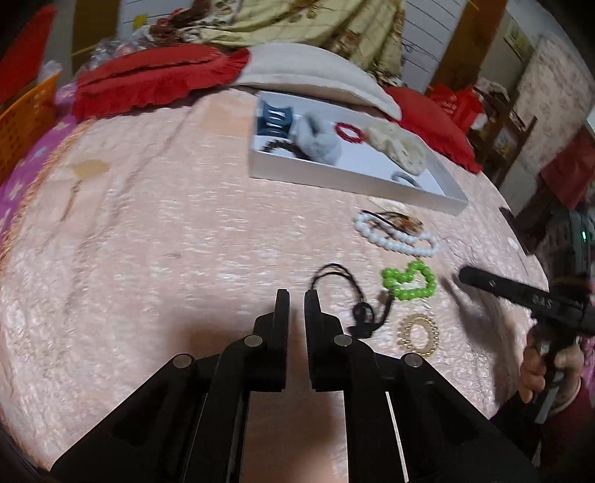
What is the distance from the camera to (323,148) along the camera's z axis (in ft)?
0.80

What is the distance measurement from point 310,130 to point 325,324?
0.24 meters

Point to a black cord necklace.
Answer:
[350,297]

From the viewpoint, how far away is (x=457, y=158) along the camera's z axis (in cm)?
49.0

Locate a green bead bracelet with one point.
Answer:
[411,281]

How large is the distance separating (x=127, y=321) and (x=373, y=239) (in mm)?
224

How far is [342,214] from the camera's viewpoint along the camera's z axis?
9.15 inches

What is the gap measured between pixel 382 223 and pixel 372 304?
10.1cm

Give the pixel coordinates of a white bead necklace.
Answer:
(394,238)

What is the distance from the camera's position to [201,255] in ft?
0.54

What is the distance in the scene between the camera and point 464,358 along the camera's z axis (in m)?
0.16

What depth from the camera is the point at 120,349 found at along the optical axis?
0.11 meters

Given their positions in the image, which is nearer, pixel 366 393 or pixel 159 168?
pixel 366 393

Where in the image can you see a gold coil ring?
[418, 334]

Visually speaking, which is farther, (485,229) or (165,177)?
(485,229)

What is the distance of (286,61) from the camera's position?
370mm

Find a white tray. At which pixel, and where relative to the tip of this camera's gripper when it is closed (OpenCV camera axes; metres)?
[353,182], offset (0.067, -0.103, 0.115)

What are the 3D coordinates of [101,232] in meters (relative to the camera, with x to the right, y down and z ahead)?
(-0.170, -0.010, 0.149)

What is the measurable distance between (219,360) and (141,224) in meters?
0.16

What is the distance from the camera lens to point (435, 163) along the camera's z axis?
14.37 inches

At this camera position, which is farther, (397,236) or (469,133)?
(469,133)

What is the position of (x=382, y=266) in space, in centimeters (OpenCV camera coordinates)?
(8.3, 2.2, 20.4)
